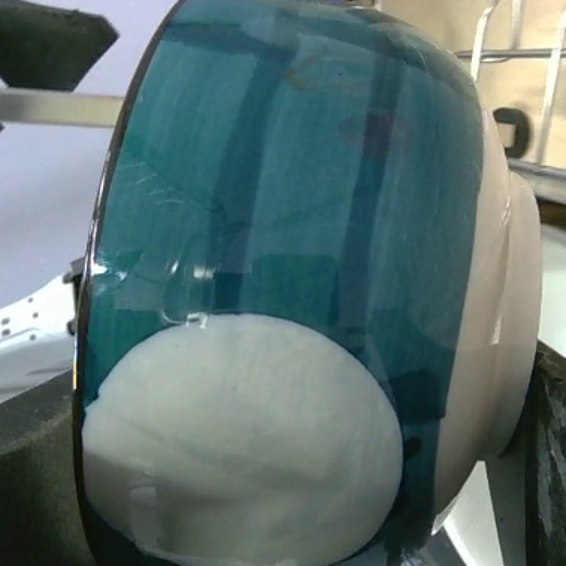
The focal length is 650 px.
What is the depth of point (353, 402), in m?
0.08
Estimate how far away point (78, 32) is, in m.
0.31
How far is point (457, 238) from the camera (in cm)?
8.5
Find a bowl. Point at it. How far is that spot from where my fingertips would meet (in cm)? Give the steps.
Where the fingertips would meet: at (324, 320), depth ≈ 15.0 cm
Bowl: at (308, 296), depth ≈ 8.0 cm
Forward = object depth − fingertip depth = 8.0 − 15.0 = -7.0 cm
Right of the fingertips ≈ -0.1 cm
Down from the fingertips ≈ -1.0 cm
Straight-line distance = √(forward² + right² + down²) = √((-7.0)² + (-0.1)² + (-1.0)²) = 7.1 cm
